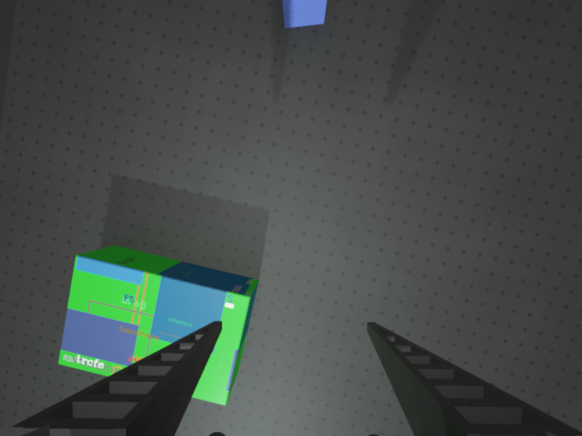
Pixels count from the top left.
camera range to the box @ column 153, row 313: 19.5cm.
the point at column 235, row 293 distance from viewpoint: 19.2cm.
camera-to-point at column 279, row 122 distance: 22.3cm.
